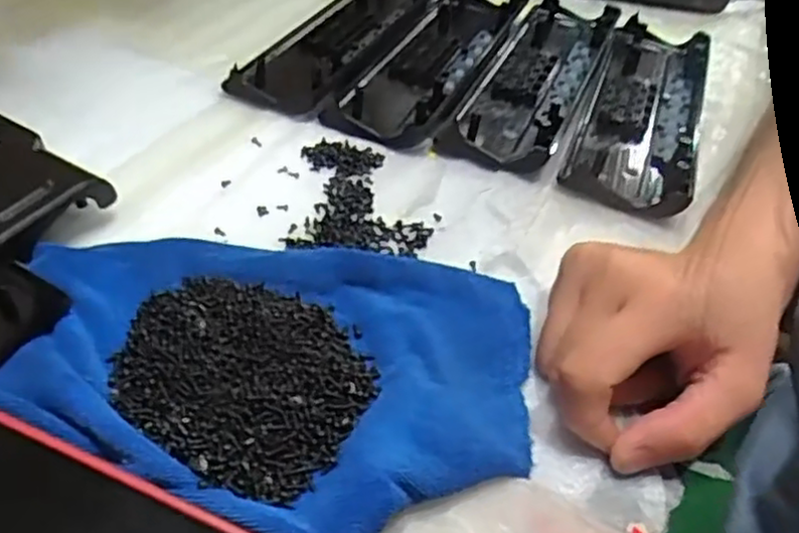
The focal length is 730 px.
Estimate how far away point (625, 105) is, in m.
0.456
